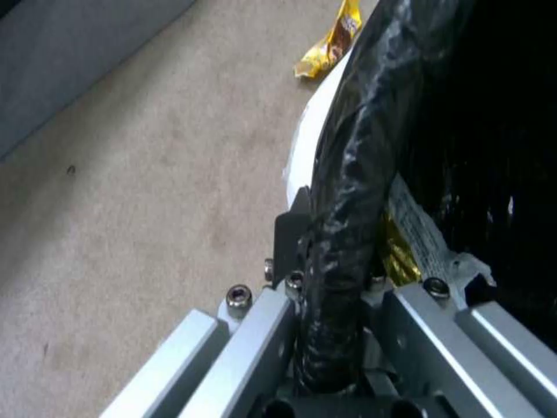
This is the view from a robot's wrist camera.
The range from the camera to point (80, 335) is 460 mm.
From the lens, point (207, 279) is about 466 mm away.
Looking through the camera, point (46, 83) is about 573 mm away.
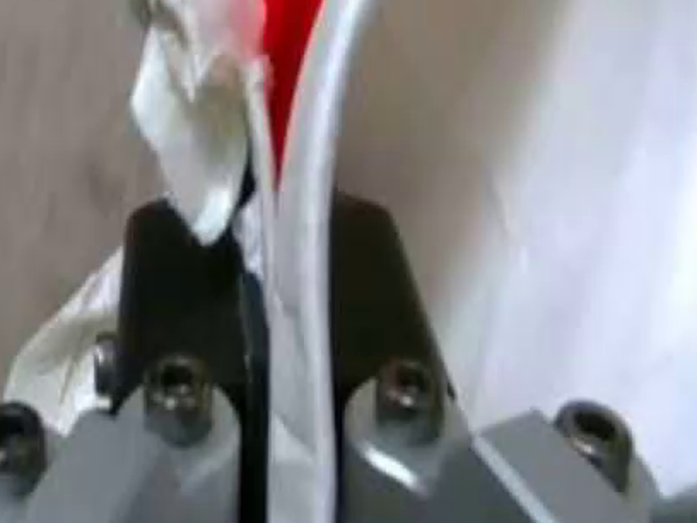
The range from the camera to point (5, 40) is 172 mm.
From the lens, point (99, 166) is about 161 mm away.
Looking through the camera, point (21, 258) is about 149 mm away.
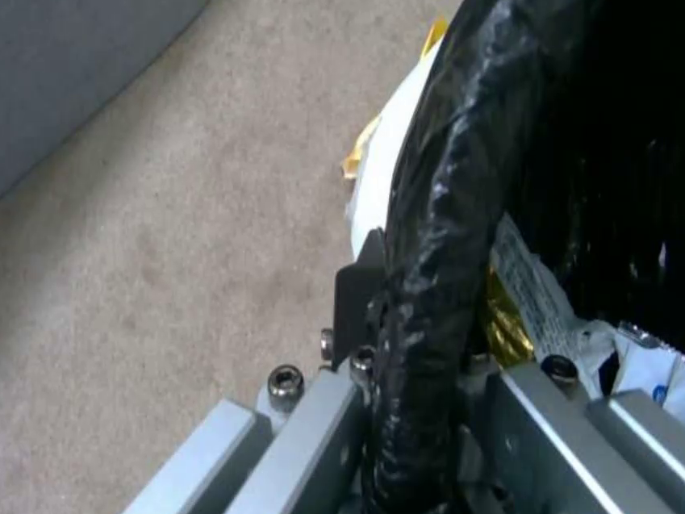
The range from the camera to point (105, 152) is 552 mm.
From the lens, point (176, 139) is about 543 mm away.
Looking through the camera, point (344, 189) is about 482 mm away.
